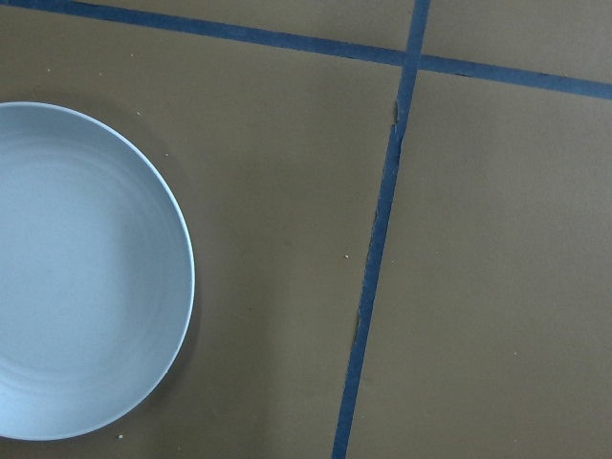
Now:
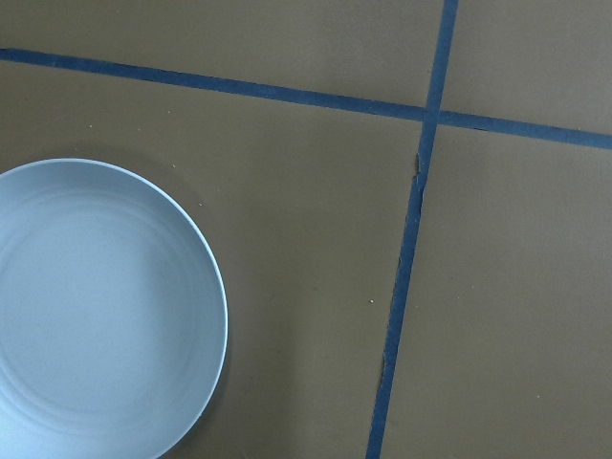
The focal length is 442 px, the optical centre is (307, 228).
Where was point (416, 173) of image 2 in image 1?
[395, 122]
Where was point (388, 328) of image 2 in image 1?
[364, 284]
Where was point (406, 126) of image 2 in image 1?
[385, 71]
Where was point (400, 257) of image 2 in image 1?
[376, 211]
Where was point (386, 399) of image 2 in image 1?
[361, 356]
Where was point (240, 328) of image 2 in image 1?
[210, 284]
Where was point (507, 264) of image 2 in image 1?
[487, 218]
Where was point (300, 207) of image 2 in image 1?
[273, 157]
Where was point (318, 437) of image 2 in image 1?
[291, 395]
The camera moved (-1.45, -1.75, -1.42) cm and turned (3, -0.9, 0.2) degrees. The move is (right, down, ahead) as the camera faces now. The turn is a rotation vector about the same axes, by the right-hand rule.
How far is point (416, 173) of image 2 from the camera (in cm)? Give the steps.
In image 1: (395, 122)
Lens distortion: small
Corrected for the turn = (395, 122) rotated by (-3, 0.9, -0.2) degrees = (401, 146)
Shift in y = 146 - 173 = -27 px
Pixels from centre = 146 - 228 = -82 px
Depth = (focal length * move down - pixels from centre * move ahead) / shift = (442 * (-1.75) - (-82) * (-1.42)) / (-27) = (-773.5 - 116.44) / (-27) = -889.94 / (-27) = 33.0 cm
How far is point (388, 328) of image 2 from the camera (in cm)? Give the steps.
In image 1: (364, 284)
Lens distortion: small
Corrected for the turn = (364, 284) rotated by (-3, 0.9, -0.2) degrees = (372, 308)
Shift in y = 308 - 328 = -20 px
Pixels from centre = 308 - 228 = 80 px
Depth = (focal length * move down - pixels from centre * move ahead) / shift = (442 * (-1.75) - 80 * (-1.42)) / (-20) = (-773.5 - (-113.6)) / (-20) = -659.9 / (-20) = 33.0 cm
